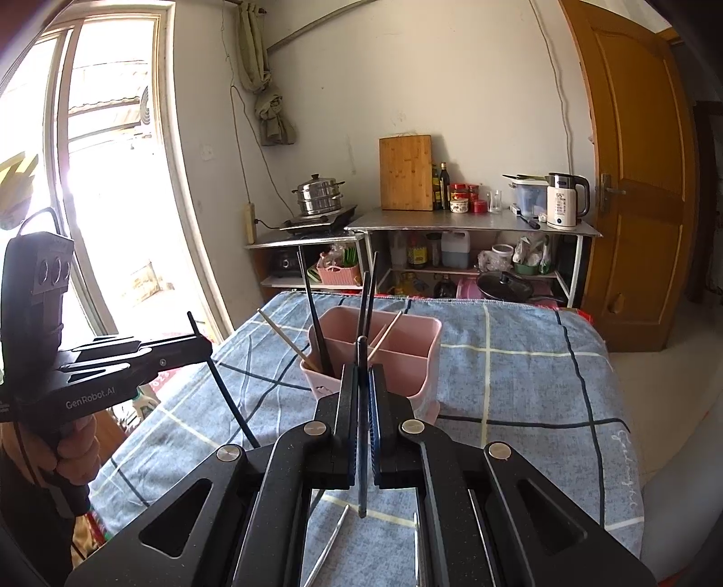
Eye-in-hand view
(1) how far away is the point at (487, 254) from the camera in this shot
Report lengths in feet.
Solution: 4.5
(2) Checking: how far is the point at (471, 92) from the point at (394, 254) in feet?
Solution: 3.5
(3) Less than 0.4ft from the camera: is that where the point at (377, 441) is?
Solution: yes
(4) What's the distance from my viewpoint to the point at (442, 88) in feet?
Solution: 3.7
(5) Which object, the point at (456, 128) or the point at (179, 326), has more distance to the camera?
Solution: point at (179, 326)
